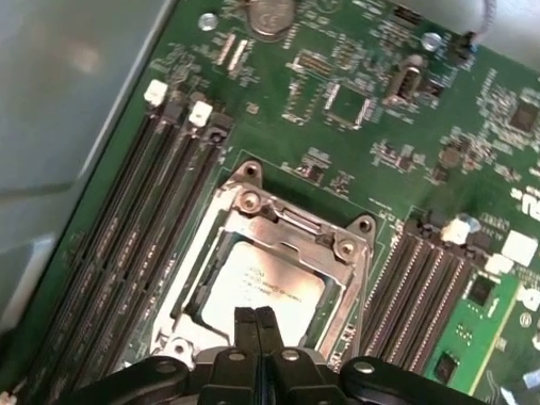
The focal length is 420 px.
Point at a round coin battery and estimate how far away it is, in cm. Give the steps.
Location: (270, 13)
Edge pixels: (247, 13), (294, 13)
Apparent size = 294 - 247 = 47 px
Actual size ≈ 2.0 cm
Depth = focal length × actual size / apparent size = 420 × 2.0 / 47 = 17.9 cm
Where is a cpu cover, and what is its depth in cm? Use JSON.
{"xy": [299, 219], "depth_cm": 18.1}
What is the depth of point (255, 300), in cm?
17.8
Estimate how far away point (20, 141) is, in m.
0.121
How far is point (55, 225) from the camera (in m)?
0.178
